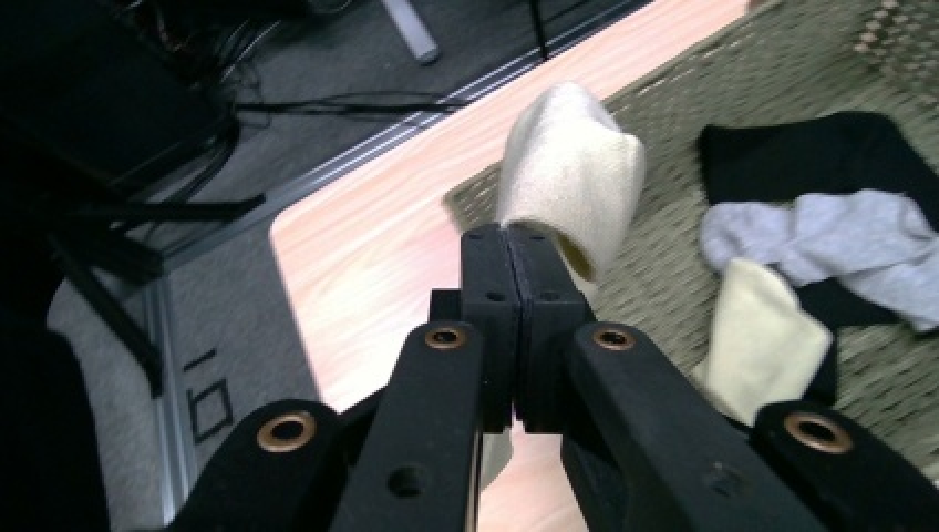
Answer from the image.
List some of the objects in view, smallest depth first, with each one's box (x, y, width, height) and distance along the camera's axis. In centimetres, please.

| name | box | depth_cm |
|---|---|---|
| gray cloth | [700, 191, 239, 141] | 32.5 |
| black cloth | [698, 111, 241, 292] | 37.8 |
| woven mat | [445, 0, 494, 479] | 38.5 |
| black cloth | [0, 306, 109, 226] | 102.4 |

